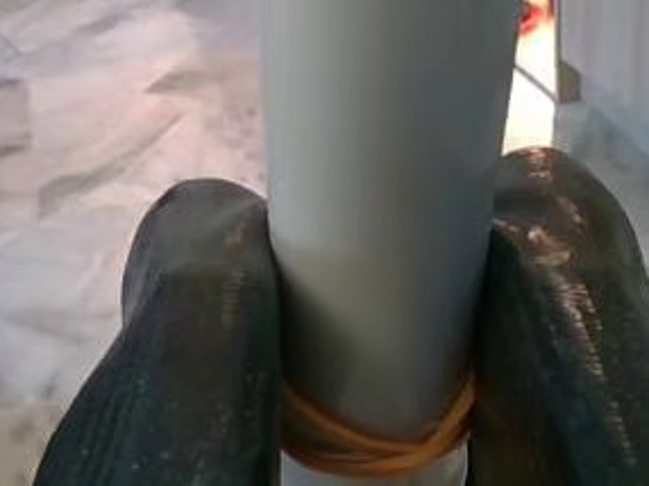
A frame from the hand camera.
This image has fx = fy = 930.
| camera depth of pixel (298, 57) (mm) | 70 |
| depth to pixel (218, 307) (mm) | 74 |
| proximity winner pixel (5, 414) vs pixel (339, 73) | pixel (339, 73) |
